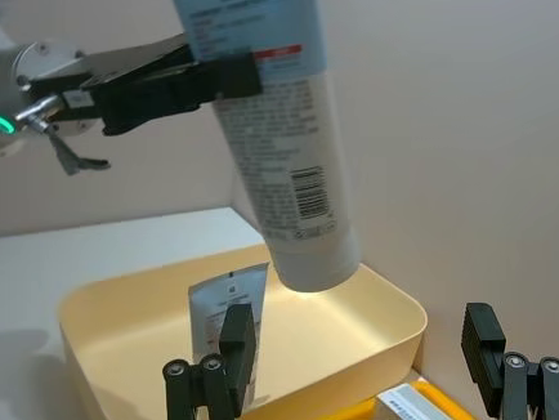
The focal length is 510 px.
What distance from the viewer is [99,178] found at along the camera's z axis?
0.863m

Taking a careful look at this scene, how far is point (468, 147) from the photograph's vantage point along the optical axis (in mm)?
483

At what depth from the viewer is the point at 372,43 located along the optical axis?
1.917ft

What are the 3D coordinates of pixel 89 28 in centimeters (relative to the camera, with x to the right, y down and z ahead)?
(-27.8, -26.7, 77.8)

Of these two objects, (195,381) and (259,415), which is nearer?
(195,381)

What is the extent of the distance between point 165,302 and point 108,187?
1.069 ft

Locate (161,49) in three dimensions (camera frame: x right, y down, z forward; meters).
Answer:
(-0.059, -0.081, 0.262)

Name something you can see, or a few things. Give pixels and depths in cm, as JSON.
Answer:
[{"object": "tube", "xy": [277, 103], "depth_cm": 22.4}]

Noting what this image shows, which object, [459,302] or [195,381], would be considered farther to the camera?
[459,302]

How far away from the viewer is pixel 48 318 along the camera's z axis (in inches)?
25.13

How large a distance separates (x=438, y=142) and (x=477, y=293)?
0.526 feet

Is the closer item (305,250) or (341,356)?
(305,250)

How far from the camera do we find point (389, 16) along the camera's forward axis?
21.84 inches

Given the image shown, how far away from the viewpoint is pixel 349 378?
0.475m

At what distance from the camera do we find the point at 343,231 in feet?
0.849

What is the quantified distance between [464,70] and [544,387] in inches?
15.83

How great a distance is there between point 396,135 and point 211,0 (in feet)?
1.275

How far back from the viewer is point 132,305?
1.987 feet
